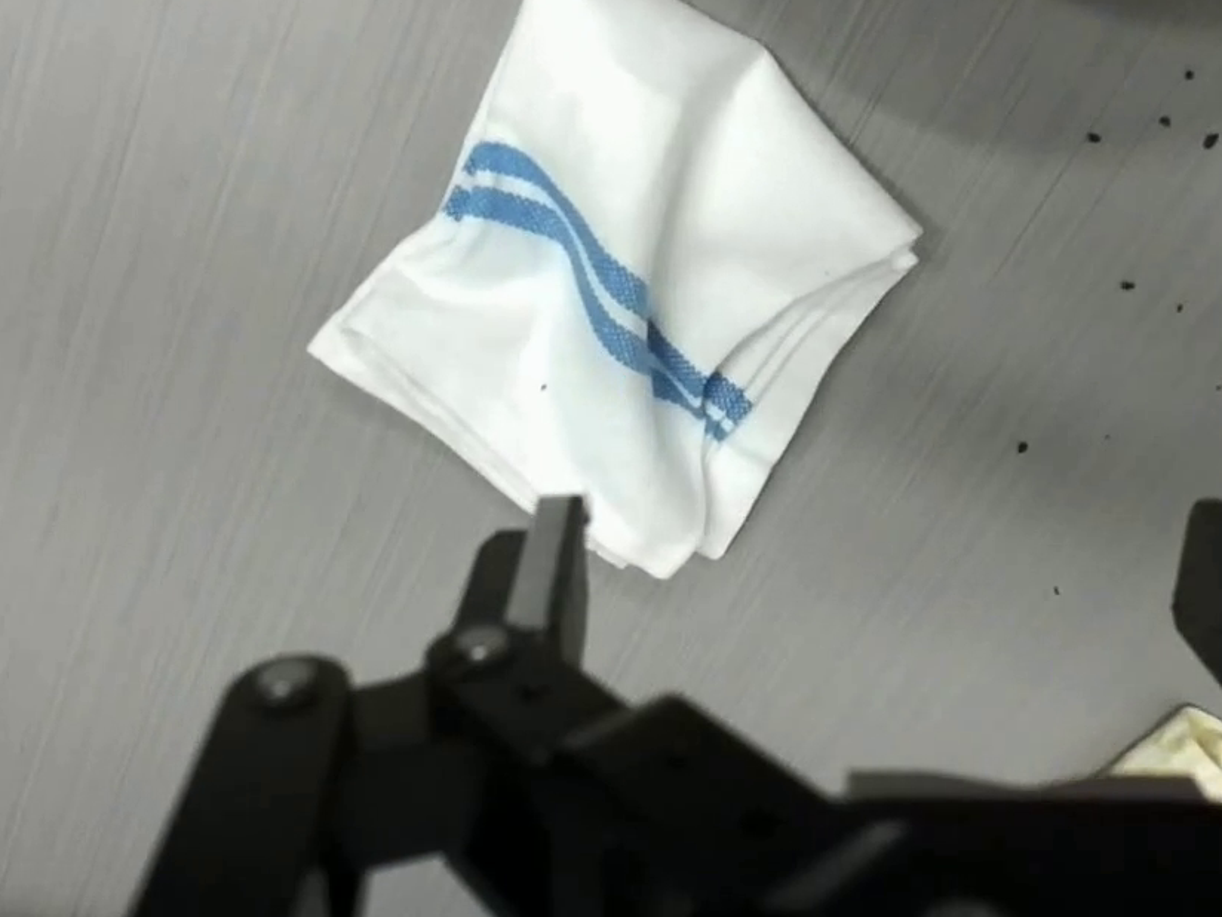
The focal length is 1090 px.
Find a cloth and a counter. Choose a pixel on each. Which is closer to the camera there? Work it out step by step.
Cloth: pixel (629, 264), depth ≈ 32.1 cm
Counter: pixel (97, 398), depth ≈ 36.4 cm
Comparison: 32.1 < 36.4
Answer: cloth
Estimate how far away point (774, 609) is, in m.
0.414
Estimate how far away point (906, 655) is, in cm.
42.7
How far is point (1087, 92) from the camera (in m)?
0.340
